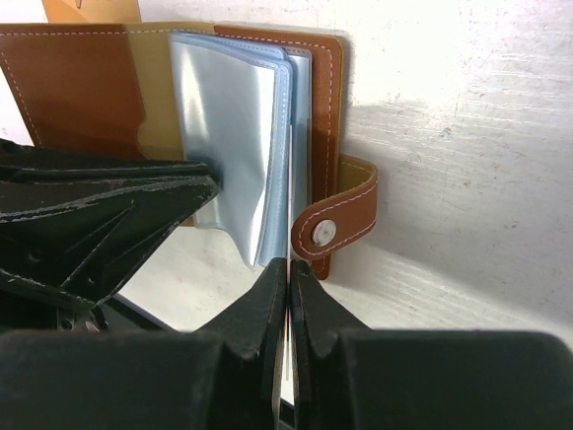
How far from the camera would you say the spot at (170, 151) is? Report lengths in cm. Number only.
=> 19.4
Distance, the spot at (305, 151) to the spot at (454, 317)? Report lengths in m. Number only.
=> 0.088
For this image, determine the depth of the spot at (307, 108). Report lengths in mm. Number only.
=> 141
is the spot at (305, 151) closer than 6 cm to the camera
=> No
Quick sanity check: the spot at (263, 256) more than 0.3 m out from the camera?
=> No
